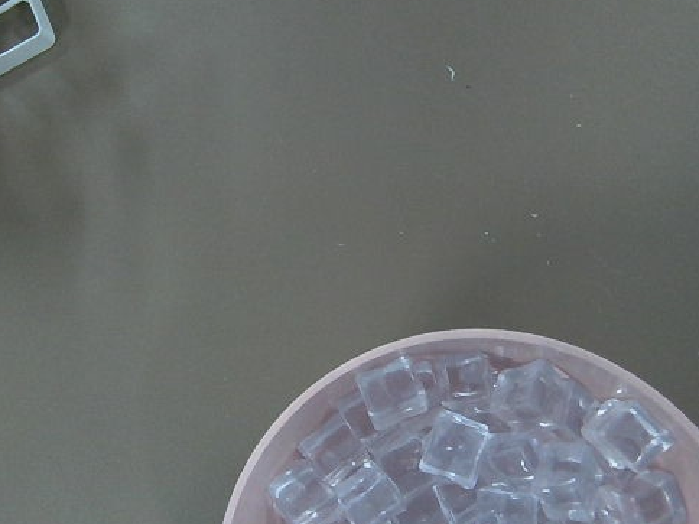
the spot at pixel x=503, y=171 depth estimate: 34.5 centimeters
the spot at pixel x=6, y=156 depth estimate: 38.8 centimeters
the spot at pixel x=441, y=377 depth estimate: 27.5 centimeters
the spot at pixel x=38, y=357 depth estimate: 37.4 centimeters
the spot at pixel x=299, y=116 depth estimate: 36.4 centimeters
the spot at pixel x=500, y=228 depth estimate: 34.3 centimeters
